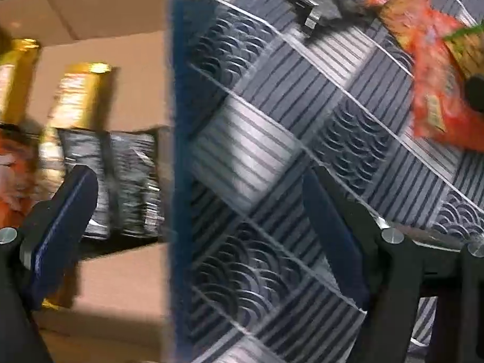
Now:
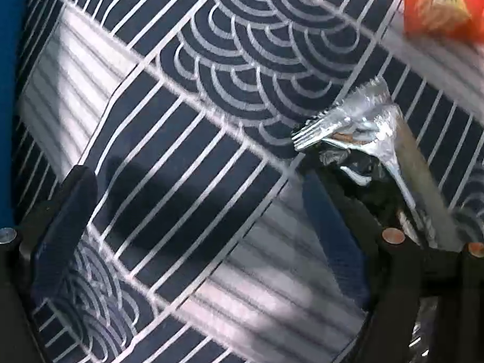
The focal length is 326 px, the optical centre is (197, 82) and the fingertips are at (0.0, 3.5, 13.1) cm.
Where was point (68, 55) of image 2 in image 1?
[241, 133]
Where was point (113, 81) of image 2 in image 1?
[287, 154]
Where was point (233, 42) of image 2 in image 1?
[338, 137]
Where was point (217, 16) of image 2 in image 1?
[332, 123]
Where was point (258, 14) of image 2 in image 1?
[349, 124]
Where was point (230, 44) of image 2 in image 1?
[337, 138]
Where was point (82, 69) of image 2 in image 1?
[257, 143]
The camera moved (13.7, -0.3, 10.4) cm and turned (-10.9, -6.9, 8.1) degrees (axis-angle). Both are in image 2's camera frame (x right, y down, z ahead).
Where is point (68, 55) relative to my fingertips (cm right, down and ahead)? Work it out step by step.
Same point in image 1: (241, 133)
Lens distortion: small
Corrected for the turn = (241, 133) rotated by (10.9, 6.9, -8.1) degrees = (284, 62)
Parallax in x = 284 - 68 = 216 px
Pixels from centre = 284 - 197 = 87 px
Depth = (focal length × move right - pixels from centre × move ahead) / parallax = (326 × 13.7 - 87 × 10.4) / 216 = (4466.2 - 904.8) / 216 = 3561.4 / 216 = 16.5 cm
Right of the camera ≈ -7.0 cm
Down from the camera ≈ -1.5 cm
Offset = (right, down, depth) - fingertips = (-7.0, -1.5, 16.5) - (0.0, 3.5, 13.1) = (-7.0, -5.0, 3.4) cm
Between the fingers? no
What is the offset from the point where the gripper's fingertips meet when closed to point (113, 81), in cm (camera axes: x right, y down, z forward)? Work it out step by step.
Same point in image 1: (287, 154)
Lens distortion: small
Corrected for the turn = (287, 154) rotated by (10.9, 6.9, -8.1) degrees = (334, 76)
Parallax in x = 334 - 113 = 221 px
Pixels from centre = 334 - 197 = 137 px
Depth = (focal length × move right - pixels from centre × move ahead) / parallax = (326 × 13.7 - 137 × 10.4) / 221 = (4466.2 - 1424.8) / 221 = 3041.4 / 221 = 13.8 cm
Right of the camera ≈ -3.7 cm
Down from the camera ≈ 0.0 cm
Offset = (right, down, depth) - fingertips = (-3.7, 0.0, 13.8) - (0.0, 3.5, 13.1) = (-3.7, -3.5, 0.7) cm
Between the fingers? no
